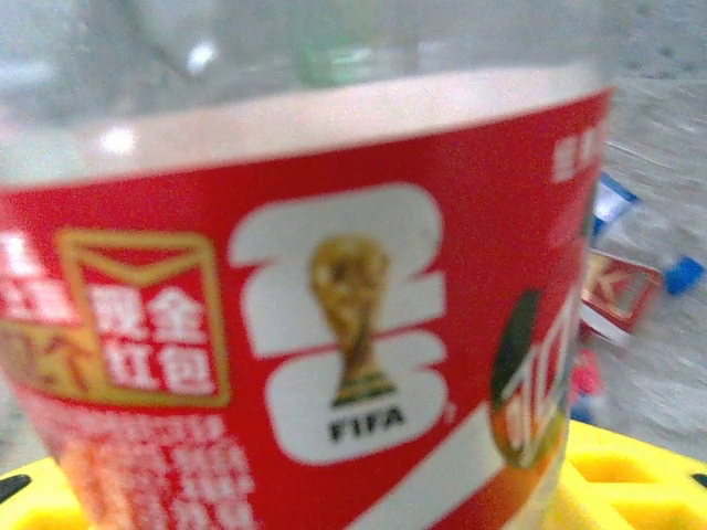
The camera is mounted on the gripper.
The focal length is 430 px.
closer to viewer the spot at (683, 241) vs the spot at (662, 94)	spot at (683, 241)
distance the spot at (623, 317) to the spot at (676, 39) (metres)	0.336
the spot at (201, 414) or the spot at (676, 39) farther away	spot at (676, 39)
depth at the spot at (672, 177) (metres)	0.402
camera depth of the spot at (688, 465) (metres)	0.065
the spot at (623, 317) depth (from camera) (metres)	0.297
